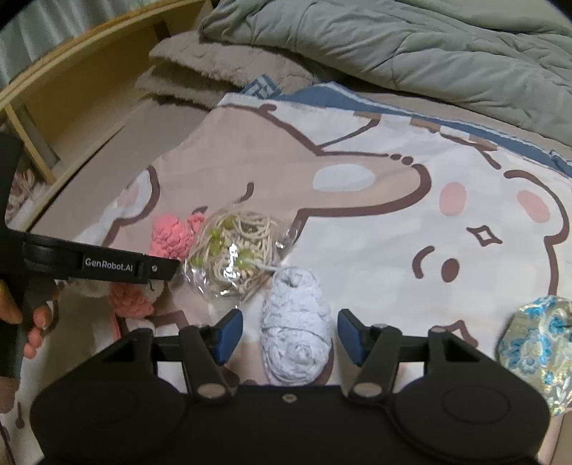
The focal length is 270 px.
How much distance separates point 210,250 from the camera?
212mm

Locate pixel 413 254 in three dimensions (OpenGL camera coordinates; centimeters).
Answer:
(9.8, -0.4, -20.0)

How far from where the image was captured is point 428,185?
23.8 cm

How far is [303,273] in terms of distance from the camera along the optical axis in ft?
0.578

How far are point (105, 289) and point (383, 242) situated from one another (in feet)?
0.759

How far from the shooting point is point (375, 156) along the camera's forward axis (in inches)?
11.05

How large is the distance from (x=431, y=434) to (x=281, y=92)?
50.1 cm

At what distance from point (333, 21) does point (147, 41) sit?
774 mm

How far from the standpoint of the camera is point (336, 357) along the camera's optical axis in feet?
0.550

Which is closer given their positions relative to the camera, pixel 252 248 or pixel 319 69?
pixel 252 248

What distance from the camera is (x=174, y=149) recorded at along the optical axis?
346 mm

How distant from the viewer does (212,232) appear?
220mm

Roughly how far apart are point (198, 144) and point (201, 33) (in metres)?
0.320

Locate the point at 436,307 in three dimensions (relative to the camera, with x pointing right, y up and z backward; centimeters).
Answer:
(10.5, -4.2, -16.9)

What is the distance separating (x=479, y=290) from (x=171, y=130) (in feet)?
1.903

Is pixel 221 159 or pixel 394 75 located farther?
pixel 394 75

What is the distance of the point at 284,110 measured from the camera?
353 millimetres

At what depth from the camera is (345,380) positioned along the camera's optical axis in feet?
0.513

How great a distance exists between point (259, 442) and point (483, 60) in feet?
1.959

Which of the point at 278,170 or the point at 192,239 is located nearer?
the point at 192,239

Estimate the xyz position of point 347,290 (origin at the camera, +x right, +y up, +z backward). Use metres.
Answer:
(0.042, -0.032, -0.197)

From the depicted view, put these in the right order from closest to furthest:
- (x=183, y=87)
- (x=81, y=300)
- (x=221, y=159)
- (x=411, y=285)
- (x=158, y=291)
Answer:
(x=411, y=285) → (x=158, y=291) → (x=81, y=300) → (x=221, y=159) → (x=183, y=87)

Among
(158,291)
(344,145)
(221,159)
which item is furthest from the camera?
(221,159)
